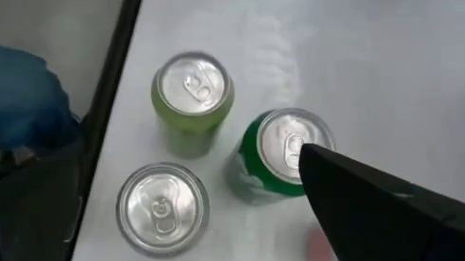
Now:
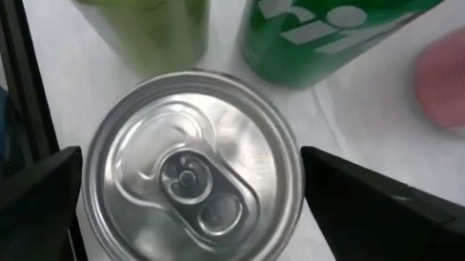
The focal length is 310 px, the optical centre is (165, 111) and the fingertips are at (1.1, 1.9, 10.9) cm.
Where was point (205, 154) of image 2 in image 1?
[171, 201]
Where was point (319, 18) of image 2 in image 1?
[249, 176]
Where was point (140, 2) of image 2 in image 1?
[183, 130]
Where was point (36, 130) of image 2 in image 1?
[91, 141]
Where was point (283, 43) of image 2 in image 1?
[239, 177]
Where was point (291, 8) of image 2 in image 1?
[242, 165]
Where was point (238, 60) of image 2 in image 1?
[222, 170]
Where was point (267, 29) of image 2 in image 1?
[234, 166]
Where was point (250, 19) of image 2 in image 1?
[233, 156]
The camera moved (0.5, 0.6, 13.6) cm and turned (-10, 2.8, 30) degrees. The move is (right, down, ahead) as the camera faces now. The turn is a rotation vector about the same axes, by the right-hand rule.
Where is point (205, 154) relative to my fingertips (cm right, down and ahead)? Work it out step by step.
Match in image 1: (171, 201)
Lens distortion: small, but the parallax is too slight for a reliable depth
Depth by eye ~ 8.3 cm
Right of the camera = (x - centre x) * depth / focal length = (205 - 165) * 8.3 / 310 = 1.1 cm
Down from the camera = (y - centre y) * depth / focal length = (154 - 111) * 8.3 / 310 = 1.2 cm
From the fingertips = (right, down, depth) - fingertips = (1.1, 1.2, 8.3) - (1.1, 1.9, 10.9) = (0.0, -0.7, -2.6) cm
Between the fingers? maybe
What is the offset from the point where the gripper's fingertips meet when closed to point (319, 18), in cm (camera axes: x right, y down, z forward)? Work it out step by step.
Match in image 1: (249, 176)
Lens distortion: small
Without the rotation = (249, 176) rotated by (10, -2.8, -30) degrees = (240, 77)
Shift in x = 240 - 319 = -79 px
Pixels from centre = 240 - 165 = 75 px
Depth = (focal length * move right - pixels from centre * move ahead) / shift = (310 * 0.5 - 75 * 13.6) / (-79) = (155 - 1020) / (-79) = -865 / (-79) = 10.9 cm
Right of the camera = (x - centre x) * depth / focal length = (319 - 165) * 10.9 / 310 = 5.4 cm
Down from the camera = (y - centre y) * depth / focal length = (18 - 111) * 10.9 / 310 = -3.3 cm
From the fingertips = (right, down, depth) - fingertips = (5.4, -3.3, 10.9) - (1.1, 1.9, 10.9) = (4.3, -5.2, 0.0) cm
Between the fingers? no
